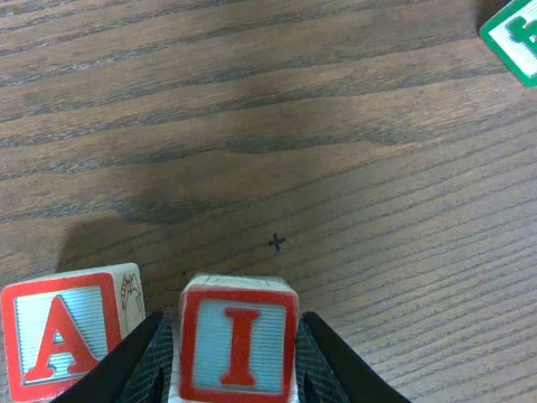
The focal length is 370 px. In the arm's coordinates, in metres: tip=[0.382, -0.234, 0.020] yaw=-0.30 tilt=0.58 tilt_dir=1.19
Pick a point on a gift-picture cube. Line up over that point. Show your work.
Gift-picture cube: pixel (239, 309)
Going straight down, the gripper lands at: (227, 330)
Error right in the picture ≈ 0.003 m
Error up in the picture ≈ 0.006 m
Picture right, in the arm's axes = (cos(yaw), sin(yaw)) = (cos(-0.30), sin(-0.30)) = (0.955, -0.296)
Picture up, in the arm's axes = (-sin(yaw), cos(yaw)) = (0.296, 0.955)
Move = error right * picture right + error up * picture up = 0.003 * (0.955, -0.296) + 0.006 * (0.296, 0.955) = (0.005, 0.005) m
Target = tip + move = (0.382, -0.234) + (0.005, 0.005) = (0.387, -0.229) m
Length of the move = sqrt(0.005^2 + 0.005^2) = 0.007 m
Lined up to begin with (within 0.02 m)? 0.007 < 0.02, so yes
